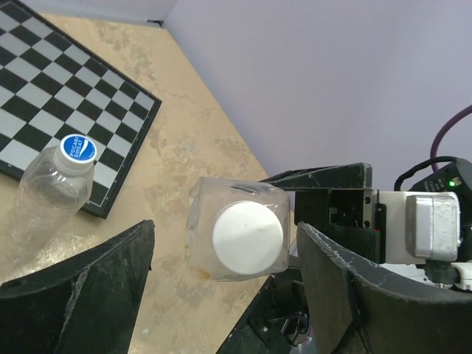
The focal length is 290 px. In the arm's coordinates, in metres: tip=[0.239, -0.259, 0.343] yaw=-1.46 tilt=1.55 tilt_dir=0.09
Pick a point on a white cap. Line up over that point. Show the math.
White cap: at (248, 230)
Spot straight below the gripper: (220, 229)
Offset right in the image ≈ 0.013 m
Offset up in the image ≈ 0.001 m
Image right, in the arm's axes = (cos(yaw), sin(yaw)) = (cos(-1.46), sin(-1.46)) = (0.111, -0.994)
Image up, in the arm's axes = (-sin(yaw), cos(yaw)) = (0.994, 0.111)
Move = offset right × image right + offset up × image up = 0.013 × (0.111, -0.994) + 0.001 × (0.994, 0.111) = (0.002, -0.013) m
New position = tip + move = (0.239, -0.259) + (0.002, -0.013) = (0.241, -0.272) m
Distance to move = √(0.002² + (-0.013)²) = 0.013 m
Lined up before moving (within 0.02 m)? 0.013 < 0.02, so yes
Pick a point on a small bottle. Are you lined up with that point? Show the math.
Small bottle: at (54, 189)
Spot straight below the gripper: (220, 229)
Offset right in the image ≈ -0.074 m
Offset up in the image ≈ 0.086 m
Image right, in the arm's axes = (cos(yaw), sin(yaw)) = (cos(-1.46), sin(-1.46)) = (0.111, -0.994)
Image up, in the arm's axes = (-sin(yaw), cos(yaw)) = (0.994, 0.111)
Move = offset right × image right + offset up × image up = -0.074 × (0.111, -0.994) + 0.086 × (0.994, 0.111) = (0.077, 0.083) m
New position = tip + move = (0.239, -0.259) + (0.077, 0.083) = (0.316, -0.176) m
Distance to move = √(0.077² + 0.083²) = 0.113 m
Lined up (within 0.02 m)? 0.113 ≥ 0.02, so no
